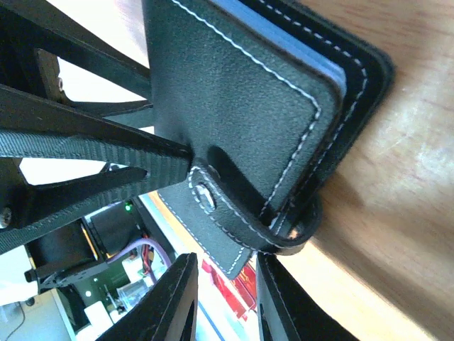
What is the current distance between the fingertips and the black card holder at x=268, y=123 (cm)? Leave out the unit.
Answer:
5.6
